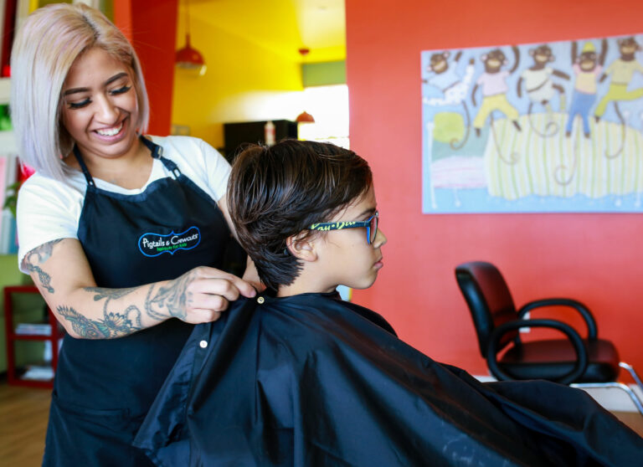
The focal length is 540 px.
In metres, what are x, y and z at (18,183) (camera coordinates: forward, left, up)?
(3.71, 2.08, 0.34)

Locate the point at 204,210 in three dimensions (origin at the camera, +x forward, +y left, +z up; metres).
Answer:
(1.36, 0.29, 0.06)

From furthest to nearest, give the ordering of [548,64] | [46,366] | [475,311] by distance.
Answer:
[46,366], [548,64], [475,311]

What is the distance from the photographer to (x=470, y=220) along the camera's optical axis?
3090 millimetres

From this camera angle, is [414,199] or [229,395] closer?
[229,395]

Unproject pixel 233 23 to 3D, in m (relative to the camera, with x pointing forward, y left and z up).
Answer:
(6.38, 1.04, 2.48)

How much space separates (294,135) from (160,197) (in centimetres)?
614

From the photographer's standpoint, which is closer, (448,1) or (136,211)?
(136,211)

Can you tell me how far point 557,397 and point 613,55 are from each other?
7.68ft

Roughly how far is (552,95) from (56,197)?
257cm

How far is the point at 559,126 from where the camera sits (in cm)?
289

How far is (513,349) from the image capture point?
97.5 inches

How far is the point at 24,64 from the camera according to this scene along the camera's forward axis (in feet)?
3.70

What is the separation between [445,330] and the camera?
126 inches

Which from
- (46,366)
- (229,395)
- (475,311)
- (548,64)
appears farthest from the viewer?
(46,366)

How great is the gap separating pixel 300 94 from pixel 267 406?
8400 millimetres

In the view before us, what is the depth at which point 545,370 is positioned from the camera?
87.5 inches

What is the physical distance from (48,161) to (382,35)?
7.86ft

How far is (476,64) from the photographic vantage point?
117 inches

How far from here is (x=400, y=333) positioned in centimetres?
328

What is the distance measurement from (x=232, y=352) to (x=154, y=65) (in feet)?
10.3

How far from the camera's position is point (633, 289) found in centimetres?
289

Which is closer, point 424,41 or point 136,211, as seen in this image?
point 136,211
